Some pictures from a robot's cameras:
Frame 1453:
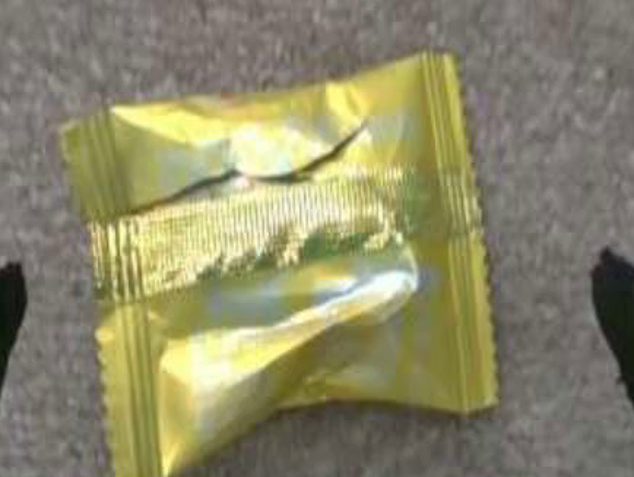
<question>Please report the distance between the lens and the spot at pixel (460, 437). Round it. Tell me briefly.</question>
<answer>Its depth is about 18 cm.</answer>
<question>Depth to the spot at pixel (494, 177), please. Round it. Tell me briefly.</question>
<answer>About 19 cm.</answer>
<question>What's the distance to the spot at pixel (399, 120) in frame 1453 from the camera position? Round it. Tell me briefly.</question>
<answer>Around 18 cm.</answer>
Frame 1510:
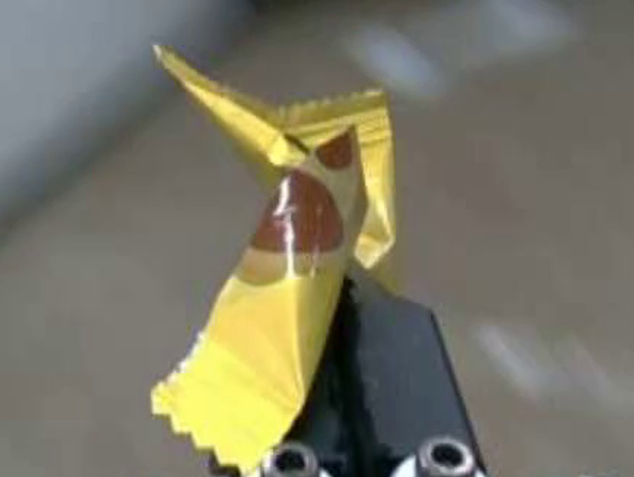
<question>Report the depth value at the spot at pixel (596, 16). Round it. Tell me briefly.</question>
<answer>The camera is 138 cm from the spot at pixel (596, 16).</answer>
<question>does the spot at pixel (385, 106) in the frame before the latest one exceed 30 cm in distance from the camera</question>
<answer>no</answer>
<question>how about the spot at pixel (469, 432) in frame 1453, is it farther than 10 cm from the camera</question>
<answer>yes</answer>
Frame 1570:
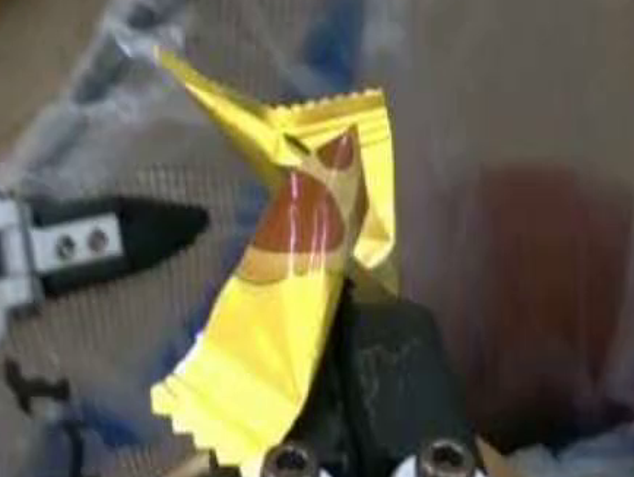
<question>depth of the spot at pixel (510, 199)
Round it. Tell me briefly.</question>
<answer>Maybe 24 cm.</answer>
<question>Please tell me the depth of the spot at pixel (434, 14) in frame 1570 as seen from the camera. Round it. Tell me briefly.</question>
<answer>I'd say 21 cm.</answer>
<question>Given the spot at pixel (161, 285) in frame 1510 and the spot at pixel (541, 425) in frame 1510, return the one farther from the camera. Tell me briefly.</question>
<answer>The spot at pixel (161, 285) in frame 1510, by depth.</answer>
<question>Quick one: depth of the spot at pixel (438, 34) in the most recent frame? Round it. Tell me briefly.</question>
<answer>It's about 21 cm away.</answer>
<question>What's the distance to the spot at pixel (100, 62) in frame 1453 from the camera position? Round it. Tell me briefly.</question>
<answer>About 18 cm from the camera.</answer>
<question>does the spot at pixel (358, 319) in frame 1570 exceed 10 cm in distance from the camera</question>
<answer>yes</answer>
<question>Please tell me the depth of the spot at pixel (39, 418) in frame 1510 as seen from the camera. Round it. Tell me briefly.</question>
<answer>Estimated at 112 cm.</answer>
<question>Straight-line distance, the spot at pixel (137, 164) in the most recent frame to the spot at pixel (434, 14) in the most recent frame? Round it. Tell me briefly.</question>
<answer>It's about 10 cm.</answer>
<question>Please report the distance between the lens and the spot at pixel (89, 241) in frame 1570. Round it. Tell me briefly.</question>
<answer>Approximately 22 cm.</answer>
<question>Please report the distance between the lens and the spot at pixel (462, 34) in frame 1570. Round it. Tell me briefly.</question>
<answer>Maybe 21 cm.</answer>
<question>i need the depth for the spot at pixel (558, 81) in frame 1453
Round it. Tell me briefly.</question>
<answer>Estimated at 19 cm.</answer>
